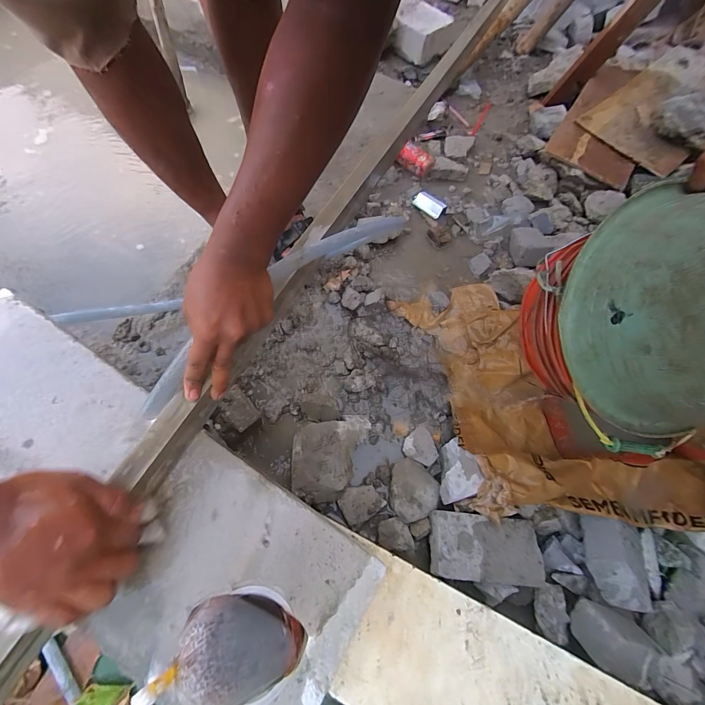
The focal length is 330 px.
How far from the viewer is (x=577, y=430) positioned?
645 millimetres

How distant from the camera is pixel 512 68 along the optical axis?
1.42 m

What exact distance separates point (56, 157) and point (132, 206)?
1.091 ft

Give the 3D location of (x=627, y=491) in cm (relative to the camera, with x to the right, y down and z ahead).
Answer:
(50.5, 25.5, 61.2)

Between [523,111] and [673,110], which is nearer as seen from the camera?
[673,110]

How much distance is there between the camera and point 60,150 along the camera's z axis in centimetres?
101.8

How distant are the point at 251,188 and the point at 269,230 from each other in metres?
0.04

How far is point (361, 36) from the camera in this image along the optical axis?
0.26 meters

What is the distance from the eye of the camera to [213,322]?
1.015 feet

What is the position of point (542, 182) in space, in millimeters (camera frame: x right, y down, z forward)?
(568, -510, 998)

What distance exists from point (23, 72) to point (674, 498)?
2221 mm

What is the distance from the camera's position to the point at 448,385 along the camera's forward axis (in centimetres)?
70.0

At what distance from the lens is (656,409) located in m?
0.36

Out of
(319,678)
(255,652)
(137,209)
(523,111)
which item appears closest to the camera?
(255,652)

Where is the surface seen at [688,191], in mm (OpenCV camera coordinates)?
(383, -183, 379)

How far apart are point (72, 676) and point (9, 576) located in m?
0.56

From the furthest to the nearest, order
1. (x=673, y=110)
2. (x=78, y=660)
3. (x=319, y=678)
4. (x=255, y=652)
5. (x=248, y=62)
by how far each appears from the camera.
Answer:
(x=673, y=110) → (x=78, y=660) → (x=248, y=62) → (x=319, y=678) → (x=255, y=652)

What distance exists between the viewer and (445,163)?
3.406 feet

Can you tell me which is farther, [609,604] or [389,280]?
[389,280]

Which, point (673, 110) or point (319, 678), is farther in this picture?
point (673, 110)

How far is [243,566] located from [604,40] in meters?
1.75

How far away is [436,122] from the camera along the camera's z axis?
3.795ft

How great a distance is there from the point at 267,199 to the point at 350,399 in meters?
0.46
